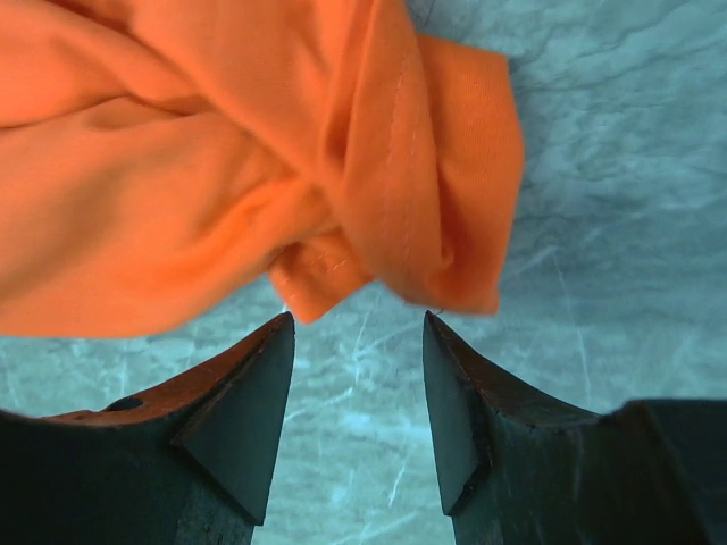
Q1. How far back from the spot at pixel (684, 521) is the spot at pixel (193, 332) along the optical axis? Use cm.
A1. About 18.1 centimeters.

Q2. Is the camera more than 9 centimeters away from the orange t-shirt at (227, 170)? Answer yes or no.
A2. Yes.

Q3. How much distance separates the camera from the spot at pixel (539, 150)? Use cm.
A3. About 14.2 centimeters.

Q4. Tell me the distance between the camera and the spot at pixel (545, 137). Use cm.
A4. About 14.0 centimeters.

